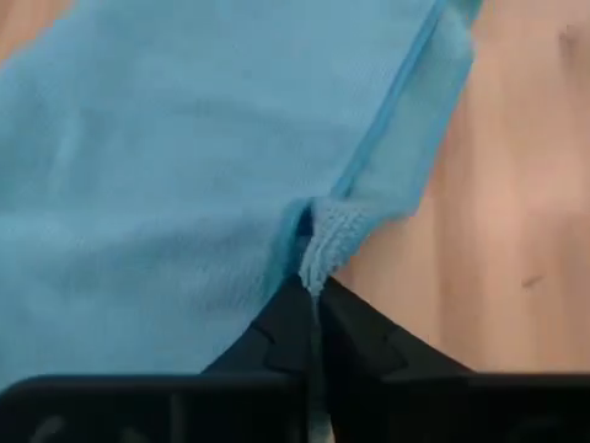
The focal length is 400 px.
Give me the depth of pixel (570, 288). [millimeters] I'd say 183 mm.
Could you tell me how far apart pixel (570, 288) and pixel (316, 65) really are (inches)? 5.9 in or so.
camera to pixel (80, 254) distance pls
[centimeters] Close to 11.4 cm.
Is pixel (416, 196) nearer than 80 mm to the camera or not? Nope
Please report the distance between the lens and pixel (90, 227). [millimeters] Depth: 118 mm.
